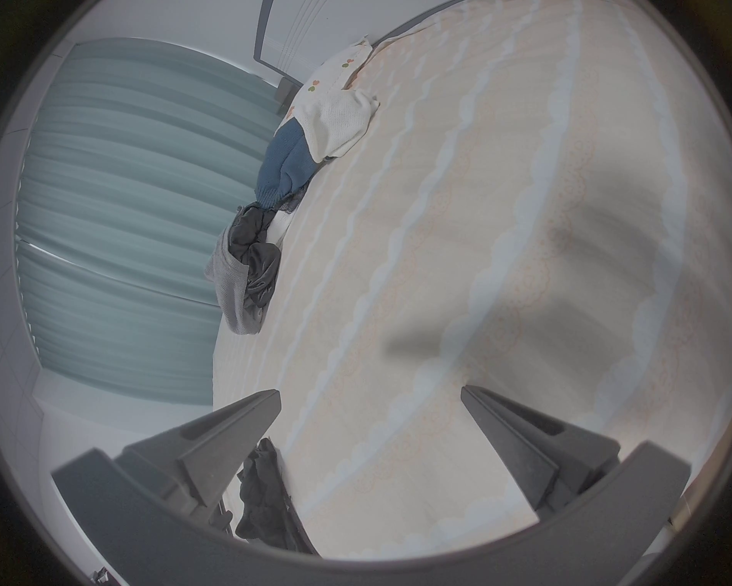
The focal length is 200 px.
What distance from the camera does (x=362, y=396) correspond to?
0.139 meters

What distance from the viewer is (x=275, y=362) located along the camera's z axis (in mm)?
274

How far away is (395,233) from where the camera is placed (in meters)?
0.152

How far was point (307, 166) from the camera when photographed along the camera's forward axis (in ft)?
1.019

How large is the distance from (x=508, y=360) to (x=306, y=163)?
0.383m

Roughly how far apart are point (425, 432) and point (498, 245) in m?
0.112

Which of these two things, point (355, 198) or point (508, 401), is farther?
point (355, 198)

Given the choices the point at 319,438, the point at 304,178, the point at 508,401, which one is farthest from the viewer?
the point at 304,178

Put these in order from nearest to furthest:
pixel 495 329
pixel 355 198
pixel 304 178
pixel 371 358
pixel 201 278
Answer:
pixel 495 329
pixel 371 358
pixel 355 198
pixel 304 178
pixel 201 278

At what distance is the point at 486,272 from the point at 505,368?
4.9 cm

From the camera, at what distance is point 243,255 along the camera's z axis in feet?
1.114

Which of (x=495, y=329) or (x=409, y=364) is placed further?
(x=409, y=364)

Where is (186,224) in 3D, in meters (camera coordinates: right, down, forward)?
(-1.244, -0.474, 1.047)

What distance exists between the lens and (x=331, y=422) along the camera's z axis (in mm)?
157

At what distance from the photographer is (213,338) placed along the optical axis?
1.564 meters

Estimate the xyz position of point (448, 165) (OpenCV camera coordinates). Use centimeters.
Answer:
(6.2, -9.5, 12.6)

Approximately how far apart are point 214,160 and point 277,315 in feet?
4.589

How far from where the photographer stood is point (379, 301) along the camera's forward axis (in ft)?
0.487

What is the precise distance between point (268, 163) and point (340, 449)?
45.0 cm

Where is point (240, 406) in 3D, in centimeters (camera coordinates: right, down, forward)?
(-5.0, 4.5, 6.5)

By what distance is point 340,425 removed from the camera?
0.486 feet

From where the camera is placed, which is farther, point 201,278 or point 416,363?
point 201,278

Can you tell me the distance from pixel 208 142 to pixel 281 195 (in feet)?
4.076
